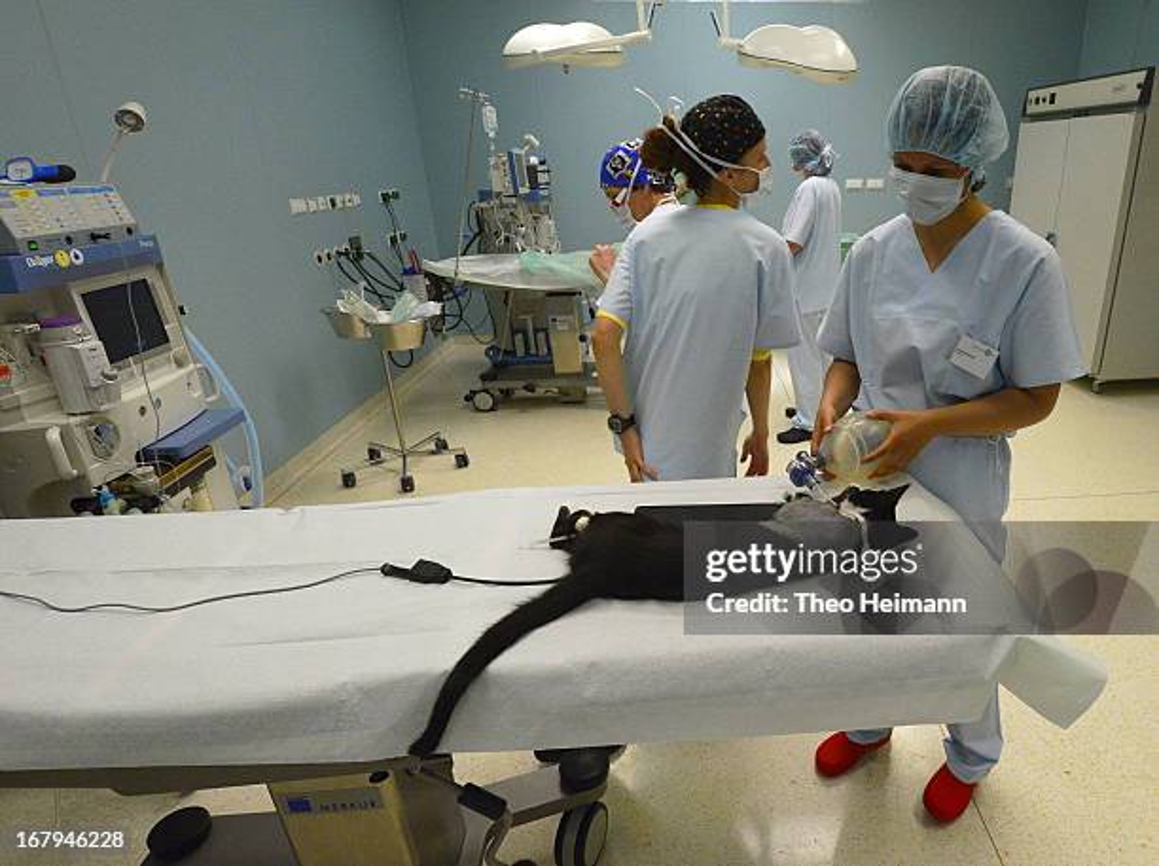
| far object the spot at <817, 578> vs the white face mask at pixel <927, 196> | white face mask at pixel <927, 196> |
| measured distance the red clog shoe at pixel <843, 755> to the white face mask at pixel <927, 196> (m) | 1.45 |
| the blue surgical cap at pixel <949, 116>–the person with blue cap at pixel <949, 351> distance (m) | 0.47 |
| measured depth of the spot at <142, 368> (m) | 2.37 |
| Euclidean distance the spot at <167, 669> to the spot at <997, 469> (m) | 1.72 |
